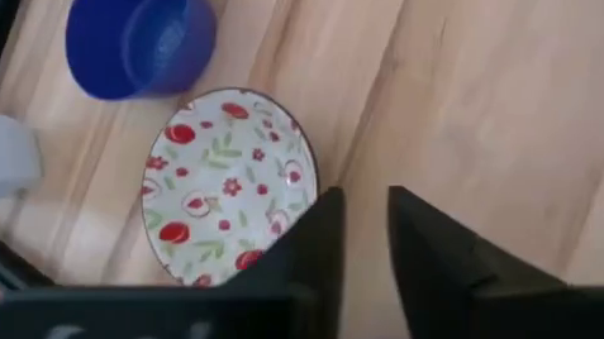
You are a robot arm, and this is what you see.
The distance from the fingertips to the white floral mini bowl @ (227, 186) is 0.204m.
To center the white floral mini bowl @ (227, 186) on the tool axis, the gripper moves 0.085m to the left and 0.079m down.
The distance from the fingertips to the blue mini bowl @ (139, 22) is 0.307m.
